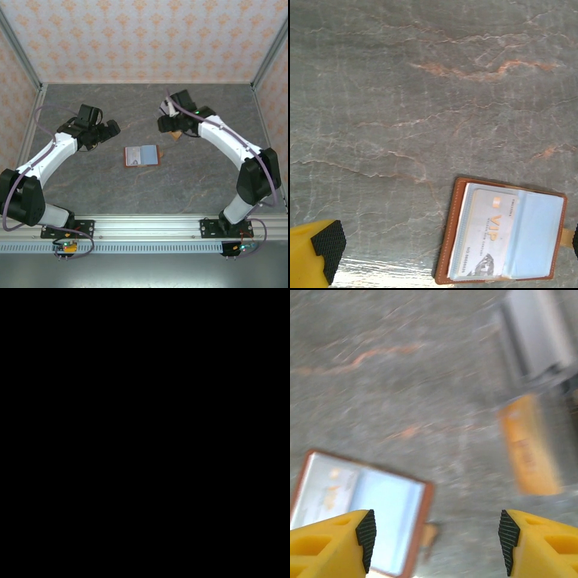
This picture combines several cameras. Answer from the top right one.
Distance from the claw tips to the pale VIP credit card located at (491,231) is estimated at 0.161 m.
